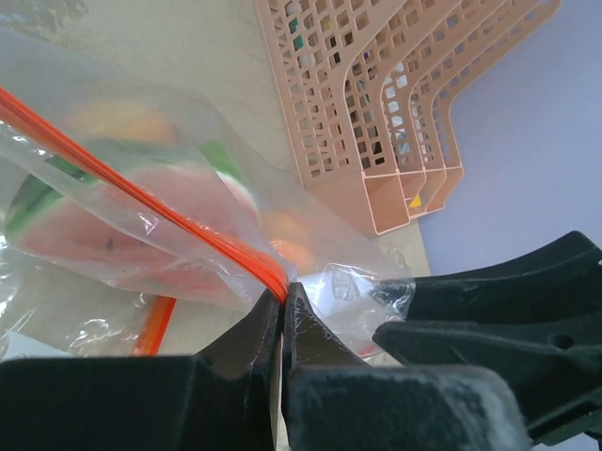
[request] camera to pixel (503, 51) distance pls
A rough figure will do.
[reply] 56 centimeters
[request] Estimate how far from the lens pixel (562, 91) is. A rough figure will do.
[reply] 54 centimeters
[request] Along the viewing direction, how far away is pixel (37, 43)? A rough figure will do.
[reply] 26 centimeters
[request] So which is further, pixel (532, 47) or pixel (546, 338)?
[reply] pixel (532, 47)
